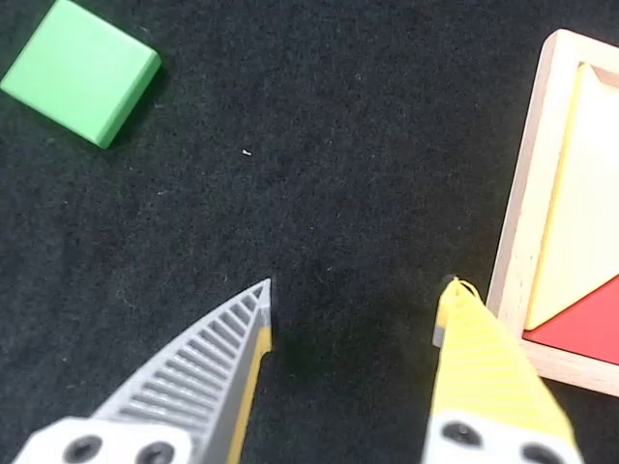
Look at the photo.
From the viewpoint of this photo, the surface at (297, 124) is 15 cm away.
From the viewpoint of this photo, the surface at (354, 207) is 15 cm away.
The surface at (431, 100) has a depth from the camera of 16 cm.
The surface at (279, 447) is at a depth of 14 cm.
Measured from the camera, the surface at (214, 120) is 15 cm away.
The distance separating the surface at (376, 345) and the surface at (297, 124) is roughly 8 cm.
